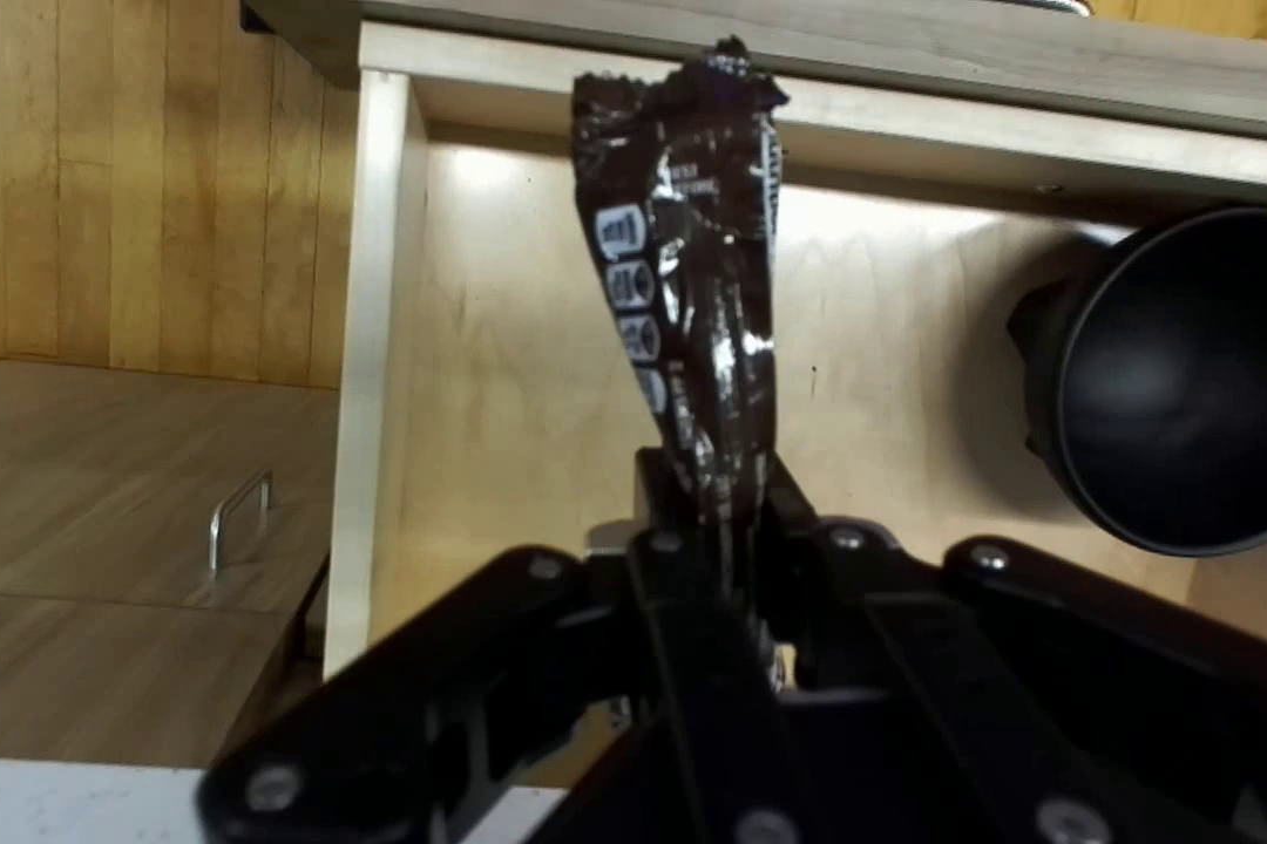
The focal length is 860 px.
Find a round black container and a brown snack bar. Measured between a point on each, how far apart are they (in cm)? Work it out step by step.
Round black container: at (1180, 387), depth: about 32.7 cm
Brown snack bar: at (698, 257), depth: about 12.5 cm
Difference across the image: about 21.7 cm
Depth difference = 32.7 - 12.5 = 20.2 cm
Straight-line distance = sqrt(difference across the image^2 + depth difference^2) = sqrt(21.7^2 + 20.2^2) = 29.6 cm
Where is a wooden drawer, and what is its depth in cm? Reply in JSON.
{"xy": [499, 352], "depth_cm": 34.0}
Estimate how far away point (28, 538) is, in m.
0.457
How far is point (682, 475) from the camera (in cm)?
13.5
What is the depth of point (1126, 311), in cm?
31.8
